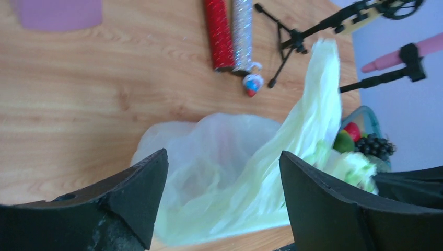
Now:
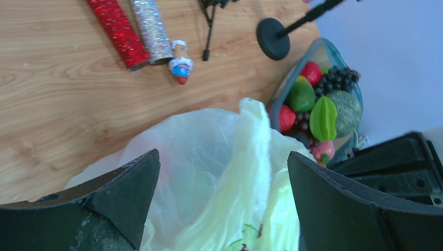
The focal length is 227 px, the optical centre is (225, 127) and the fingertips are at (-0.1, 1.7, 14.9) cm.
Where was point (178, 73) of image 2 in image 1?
[250, 87]
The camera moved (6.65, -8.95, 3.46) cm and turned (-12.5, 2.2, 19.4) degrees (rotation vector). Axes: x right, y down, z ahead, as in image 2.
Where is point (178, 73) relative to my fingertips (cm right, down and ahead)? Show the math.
Same point in image 1: (250, 87)
Lens distortion: small
Corrected for the turn = (250, 87) rotated by (12.5, -2.2, -19.4) degrees = (218, 29)
Shift in y = 29 - 73 = -44 px
Pixels from centre = 29 - 127 = -98 px
Depth = (focal length * move down - pixels from centre * move ahead) / shift = (227 * (-8.95) - (-98) * 3.46) / (-44) = (-2031.65 - (-339.08)) / (-44) = -1692.57 / (-44) = 38.5 cm
Right of the camera = (x - centre x) * depth / focal length = (178 - 225) * 38.5 / 227 = -8.0 cm
Down from the camera = (y - centre y) * depth / focal length = (73 - 127) * 38.5 / 227 = -9.2 cm
From the fingertips = (right, down, depth) - fingertips = (-8.0, -9.2, 38.5) - (-0.1, 1.7, 14.9) = (-7.9, -10.9, 23.6) cm
Would closing now pinch that exact spot? no
